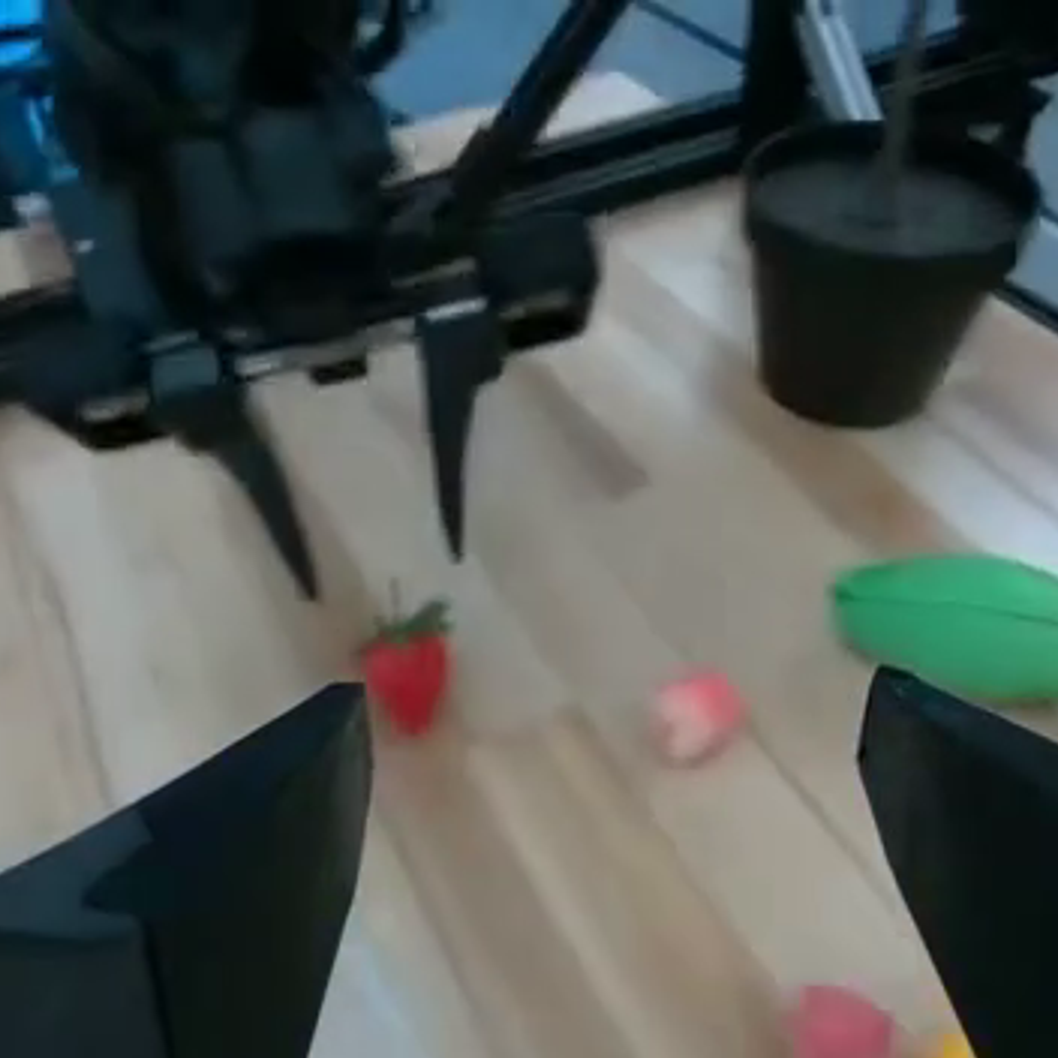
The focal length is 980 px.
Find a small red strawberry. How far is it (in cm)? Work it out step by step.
Position in the image: (407, 656)
Edges: (402, 617), (402, 734)
Size in pixels = 734 − 617 = 117 px
Physical size ≈ 4.1 cm
Depth = focal length × physical size ÷ size in pixels = 980 × 4.1 ÷ 117 = 34.3 cm
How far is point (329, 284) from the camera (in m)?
0.309
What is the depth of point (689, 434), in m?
0.448
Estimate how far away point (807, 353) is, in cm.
42.4
